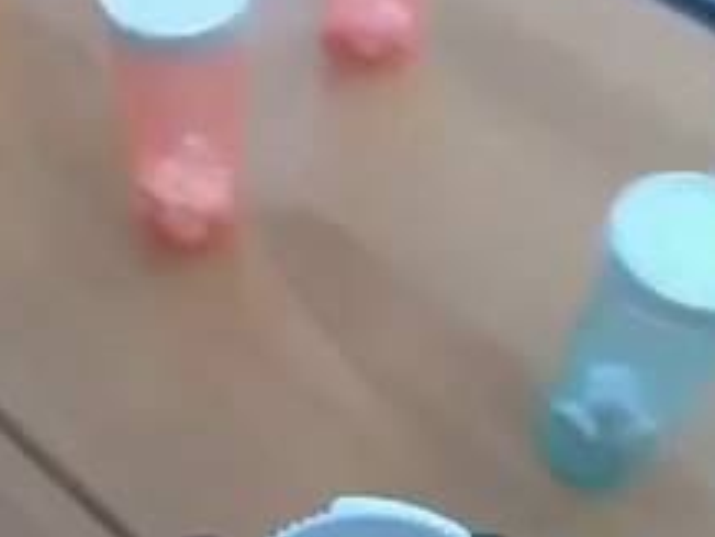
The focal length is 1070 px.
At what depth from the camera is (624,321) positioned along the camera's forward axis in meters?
0.169

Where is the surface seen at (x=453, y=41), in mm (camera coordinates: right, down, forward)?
(23, -56, 280)

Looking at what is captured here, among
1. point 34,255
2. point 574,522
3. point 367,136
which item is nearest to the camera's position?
point 574,522

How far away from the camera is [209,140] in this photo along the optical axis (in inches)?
8.37

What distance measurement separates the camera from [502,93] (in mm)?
270

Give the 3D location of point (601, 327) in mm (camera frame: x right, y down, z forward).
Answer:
(39, 10, 178)

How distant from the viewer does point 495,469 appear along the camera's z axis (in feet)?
0.680

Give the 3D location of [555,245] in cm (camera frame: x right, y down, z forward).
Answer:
(4.3, -0.4, 24.3)

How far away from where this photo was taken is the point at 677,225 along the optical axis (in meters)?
0.166

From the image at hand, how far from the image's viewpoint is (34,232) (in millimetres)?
230

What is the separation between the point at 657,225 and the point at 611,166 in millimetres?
95

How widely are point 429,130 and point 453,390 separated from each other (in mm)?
71

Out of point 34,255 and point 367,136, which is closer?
point 34,255

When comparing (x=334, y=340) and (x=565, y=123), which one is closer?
(x=334, y=340)

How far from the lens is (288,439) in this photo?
206mm

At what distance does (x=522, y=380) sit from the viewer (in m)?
0.221

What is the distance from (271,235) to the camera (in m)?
0.237

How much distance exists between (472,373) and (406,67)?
0.289ft

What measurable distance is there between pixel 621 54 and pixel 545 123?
1.29 inches

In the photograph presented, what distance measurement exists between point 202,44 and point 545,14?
0.418ft

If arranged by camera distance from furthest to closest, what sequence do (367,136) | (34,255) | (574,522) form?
(367,136)
(34,255)
(574,522)

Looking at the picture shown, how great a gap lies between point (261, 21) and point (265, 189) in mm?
55
